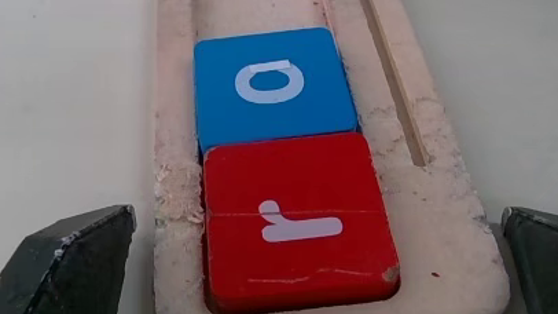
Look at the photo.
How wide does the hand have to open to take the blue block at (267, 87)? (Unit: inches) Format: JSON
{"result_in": 1.2}
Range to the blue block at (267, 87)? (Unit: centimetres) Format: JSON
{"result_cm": 10.9}
